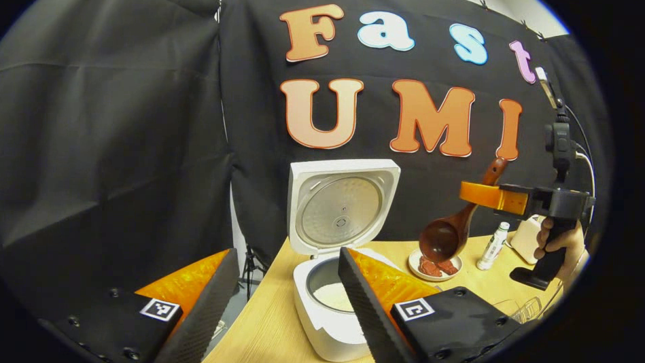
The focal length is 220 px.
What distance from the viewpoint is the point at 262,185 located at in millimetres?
981

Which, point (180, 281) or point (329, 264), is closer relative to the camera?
point (180, 281)

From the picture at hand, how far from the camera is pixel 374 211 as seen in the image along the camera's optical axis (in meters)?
0.487

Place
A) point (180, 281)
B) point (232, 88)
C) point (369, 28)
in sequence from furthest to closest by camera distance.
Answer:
1. point (232, 88)
2. point (369, 28)
3. point (180, 281)

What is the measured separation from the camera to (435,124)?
75.2 centimetres

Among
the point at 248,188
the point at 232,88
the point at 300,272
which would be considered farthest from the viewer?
the point at 248,188

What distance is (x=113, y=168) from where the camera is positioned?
36.4 cm

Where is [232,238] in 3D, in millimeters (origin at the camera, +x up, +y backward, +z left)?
(-341, -993, 443)

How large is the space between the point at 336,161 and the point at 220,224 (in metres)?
0.722

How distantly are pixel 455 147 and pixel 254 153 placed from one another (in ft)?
2.858

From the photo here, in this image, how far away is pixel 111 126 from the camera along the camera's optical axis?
0.336 metres

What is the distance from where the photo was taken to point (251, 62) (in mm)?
785

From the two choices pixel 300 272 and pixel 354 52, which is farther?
pixel 354 52

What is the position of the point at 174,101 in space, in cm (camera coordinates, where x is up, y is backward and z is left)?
(30.2, -55.7, 49.3)

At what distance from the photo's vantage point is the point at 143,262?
1.501 feet

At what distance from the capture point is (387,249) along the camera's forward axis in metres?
0.784

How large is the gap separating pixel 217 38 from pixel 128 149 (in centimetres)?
74.2

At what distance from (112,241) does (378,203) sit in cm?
70.2

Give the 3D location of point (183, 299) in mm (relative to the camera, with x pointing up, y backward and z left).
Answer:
(-70, -76, 64)

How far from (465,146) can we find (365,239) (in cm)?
62.9

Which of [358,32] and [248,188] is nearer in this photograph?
[358,32]

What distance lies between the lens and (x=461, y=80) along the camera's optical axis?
2.204 feet

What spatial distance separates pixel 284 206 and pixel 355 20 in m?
1.012
